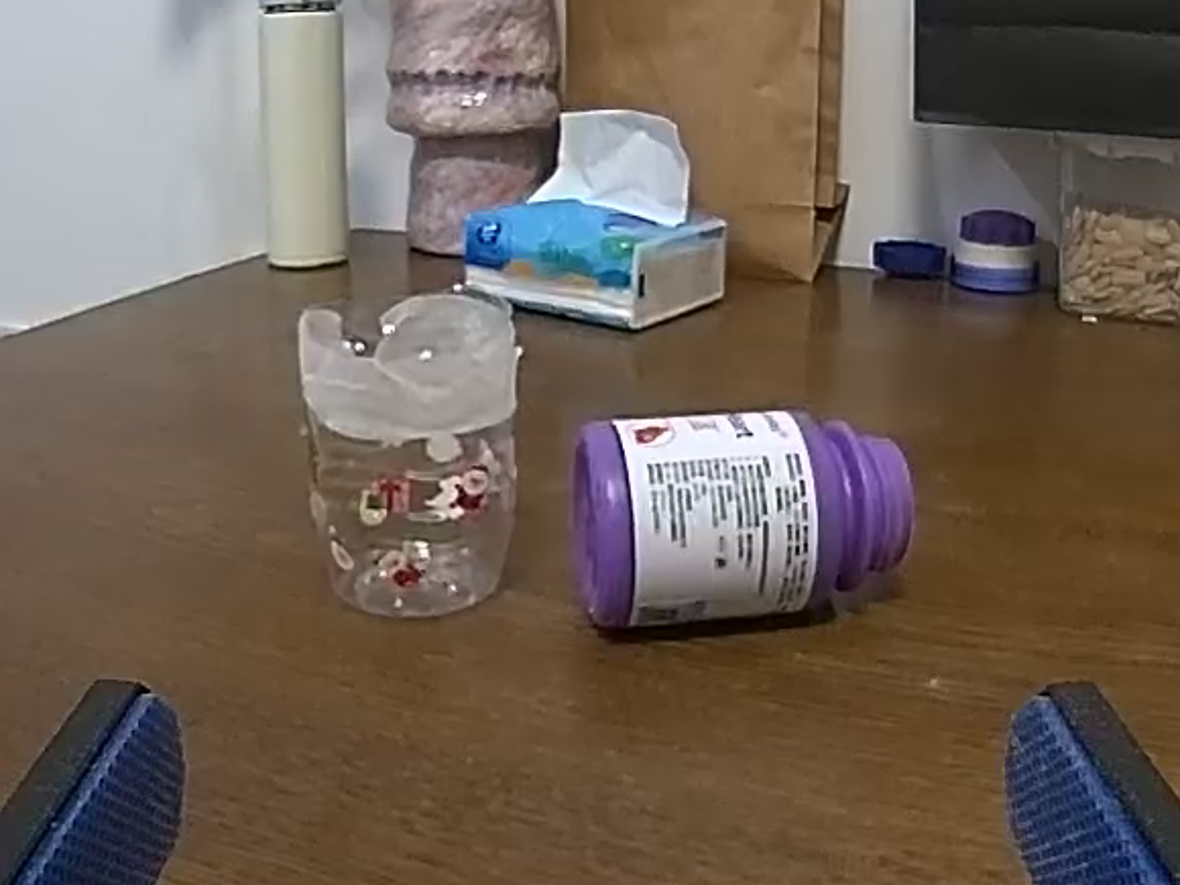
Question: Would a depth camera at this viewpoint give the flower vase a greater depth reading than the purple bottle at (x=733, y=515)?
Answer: Yes

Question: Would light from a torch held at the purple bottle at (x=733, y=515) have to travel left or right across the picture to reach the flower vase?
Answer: Left

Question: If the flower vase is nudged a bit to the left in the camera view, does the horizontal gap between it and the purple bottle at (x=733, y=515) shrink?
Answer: No

